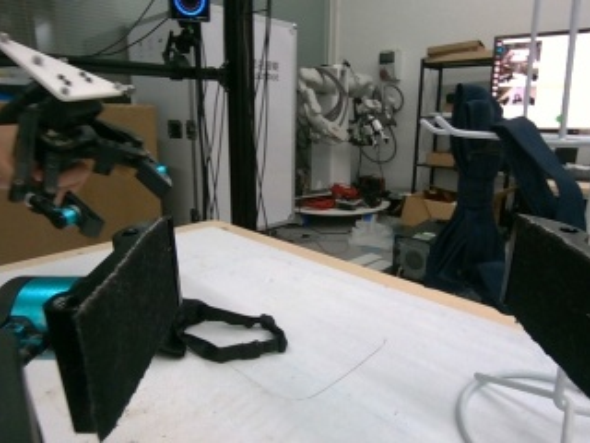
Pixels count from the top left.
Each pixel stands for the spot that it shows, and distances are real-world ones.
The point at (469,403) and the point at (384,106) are 11.0 ft apart.
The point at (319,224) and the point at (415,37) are 5.7 ft apart.
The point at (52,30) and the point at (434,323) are 10.1 ft apart.
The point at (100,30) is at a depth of 9.1 ft.
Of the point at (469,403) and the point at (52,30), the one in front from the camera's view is the point at (469,403).
